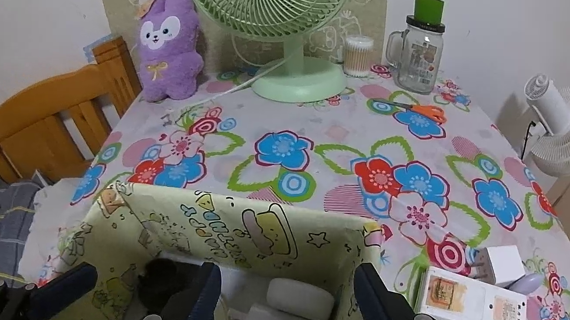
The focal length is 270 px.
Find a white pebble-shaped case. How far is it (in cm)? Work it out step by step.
Location: (300, 299)
Endpoints: (267, 289), (332, 308)
Size in pixels = sqrt((332 - 267)^2 + (308 - 289)^2) = 68 px
Real size ≈ 4.6 cm
Distance = focal length * real size / size in pixels = 270 * 4.6 / 68 = 18.3 cm
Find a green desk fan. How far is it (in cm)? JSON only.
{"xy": [289, 12], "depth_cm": 27.3}
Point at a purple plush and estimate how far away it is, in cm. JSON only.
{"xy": [169, 47], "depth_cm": 38.3}
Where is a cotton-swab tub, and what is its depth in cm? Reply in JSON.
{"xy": [358, 55], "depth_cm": 43.4}
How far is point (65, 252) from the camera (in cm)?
13.3
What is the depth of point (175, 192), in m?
0.164
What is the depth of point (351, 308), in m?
0.128
